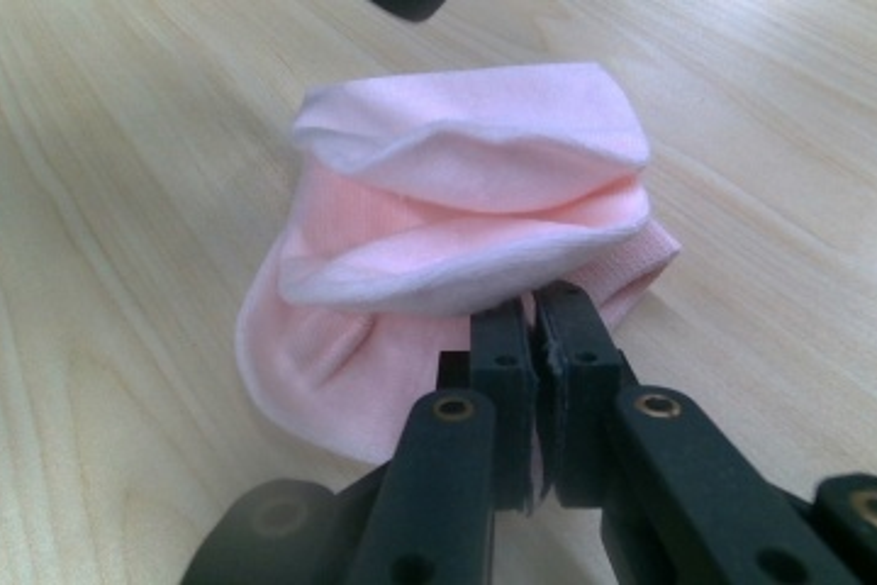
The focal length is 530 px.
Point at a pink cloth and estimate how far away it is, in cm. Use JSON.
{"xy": [471, 198], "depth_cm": 9.4}
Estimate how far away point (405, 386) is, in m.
0.097
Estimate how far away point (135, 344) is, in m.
0.125
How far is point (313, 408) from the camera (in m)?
0.097
